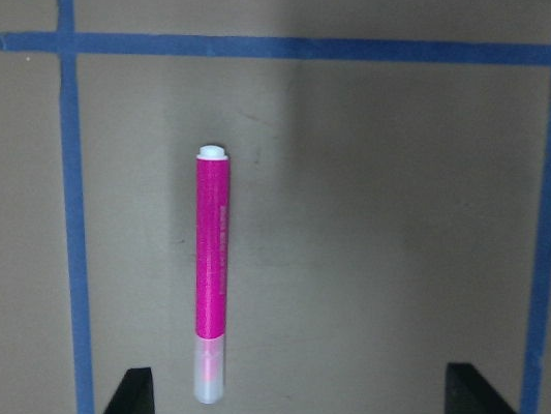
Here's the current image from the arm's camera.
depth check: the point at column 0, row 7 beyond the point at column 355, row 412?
no
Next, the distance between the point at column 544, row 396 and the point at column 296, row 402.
13.3 cm
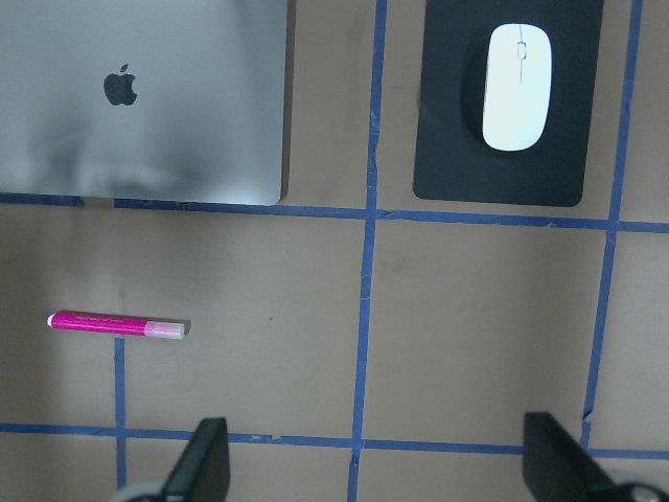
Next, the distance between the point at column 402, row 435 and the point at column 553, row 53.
40.5 cm
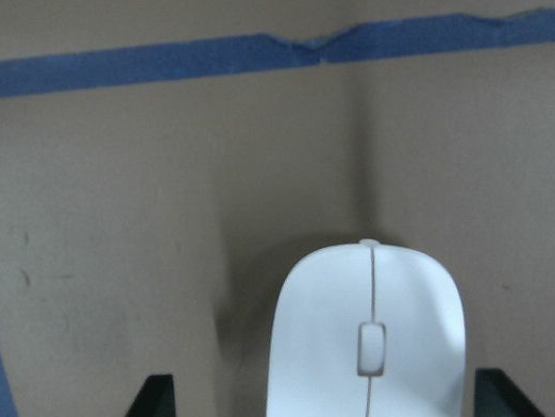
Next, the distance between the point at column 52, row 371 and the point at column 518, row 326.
15.6 cm
